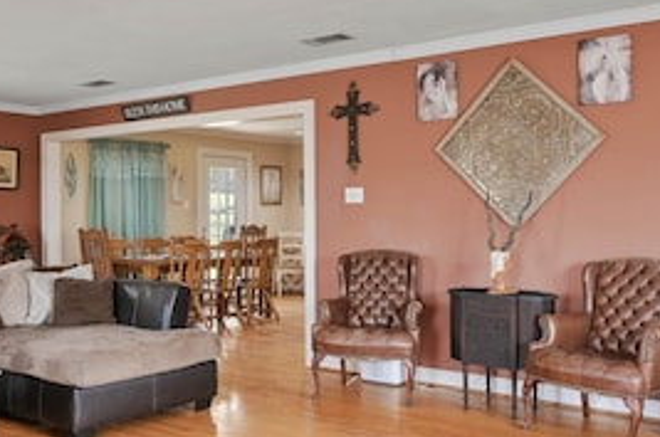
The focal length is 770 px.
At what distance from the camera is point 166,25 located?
4.91 m

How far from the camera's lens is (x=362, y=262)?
5564 millimetres

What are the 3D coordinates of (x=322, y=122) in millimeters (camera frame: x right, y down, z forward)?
(-71, -760, 6090)

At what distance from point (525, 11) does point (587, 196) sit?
1196 millimetres

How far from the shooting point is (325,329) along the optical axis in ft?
17.0

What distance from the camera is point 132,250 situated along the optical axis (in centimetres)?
880

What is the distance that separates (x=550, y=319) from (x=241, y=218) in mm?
7554

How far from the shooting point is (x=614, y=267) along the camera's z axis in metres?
4.62

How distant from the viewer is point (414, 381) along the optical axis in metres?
5.23

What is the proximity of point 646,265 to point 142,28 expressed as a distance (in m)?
3.41

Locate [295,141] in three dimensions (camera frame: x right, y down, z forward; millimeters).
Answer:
(-564, -1198, 12048)

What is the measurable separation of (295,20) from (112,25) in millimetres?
1176

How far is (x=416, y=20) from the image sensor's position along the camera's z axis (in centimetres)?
491

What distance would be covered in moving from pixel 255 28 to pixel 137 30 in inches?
30.9

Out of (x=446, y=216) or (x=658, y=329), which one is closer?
(x=658, y=329)

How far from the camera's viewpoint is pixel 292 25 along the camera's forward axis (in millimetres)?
4980

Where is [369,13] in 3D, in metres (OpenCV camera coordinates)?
(0.23, -1.25, 4.72)

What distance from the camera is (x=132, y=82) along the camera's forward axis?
6967 mm

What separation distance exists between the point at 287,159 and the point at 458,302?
24.8ft

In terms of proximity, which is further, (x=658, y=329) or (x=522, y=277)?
(x=522, y=277)

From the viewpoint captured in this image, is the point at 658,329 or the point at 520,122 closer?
the point at 658,329
